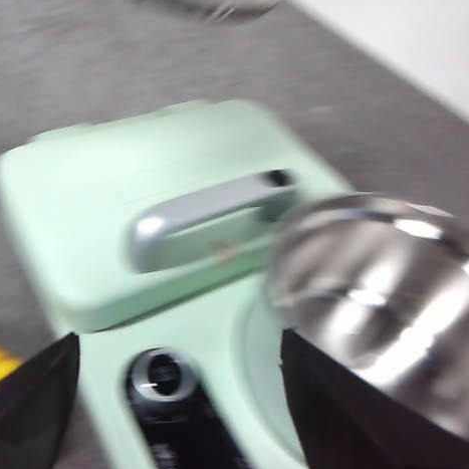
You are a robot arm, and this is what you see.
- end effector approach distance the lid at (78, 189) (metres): 0.225
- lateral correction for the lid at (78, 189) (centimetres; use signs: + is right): -7.6
